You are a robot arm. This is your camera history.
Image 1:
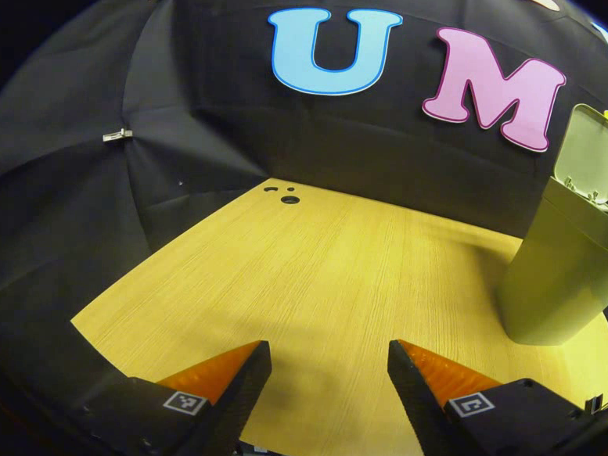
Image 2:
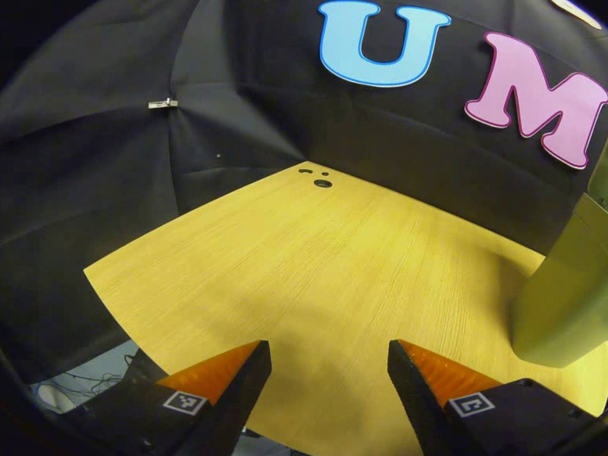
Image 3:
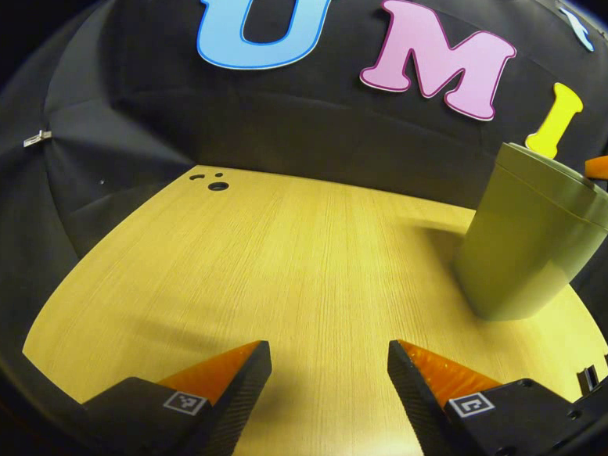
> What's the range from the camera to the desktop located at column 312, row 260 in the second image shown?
The depth is 450 millimeters.
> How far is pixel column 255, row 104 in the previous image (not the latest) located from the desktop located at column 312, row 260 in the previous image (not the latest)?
My estimate is 619 millimeters.
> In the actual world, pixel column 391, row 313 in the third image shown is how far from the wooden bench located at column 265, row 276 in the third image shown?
They're about 205 millimeters apart.
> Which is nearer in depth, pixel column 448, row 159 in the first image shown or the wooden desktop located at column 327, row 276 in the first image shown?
The wooden desktop located at column 327, row 276 in the first image shown sits closer.
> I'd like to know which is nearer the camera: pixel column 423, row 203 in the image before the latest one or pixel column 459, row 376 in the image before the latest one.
Pixel column 459, row 376 in the image before the latest one is nearer.
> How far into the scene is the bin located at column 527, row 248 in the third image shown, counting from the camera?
It's 234 millimeters away.
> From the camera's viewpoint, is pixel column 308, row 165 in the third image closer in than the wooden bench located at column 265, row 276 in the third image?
nope
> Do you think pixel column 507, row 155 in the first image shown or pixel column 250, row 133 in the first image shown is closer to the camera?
Pixel column 507, row 155 in the first image shown is closer.
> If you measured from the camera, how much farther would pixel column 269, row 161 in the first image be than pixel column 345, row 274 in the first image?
Roughly 297 millimeters farther from the camera.
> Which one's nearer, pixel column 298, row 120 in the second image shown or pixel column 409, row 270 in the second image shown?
Pixel column 409, row 270 in the second image shown is nearer the lens.
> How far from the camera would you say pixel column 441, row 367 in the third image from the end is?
Depth: 99 millimeters.
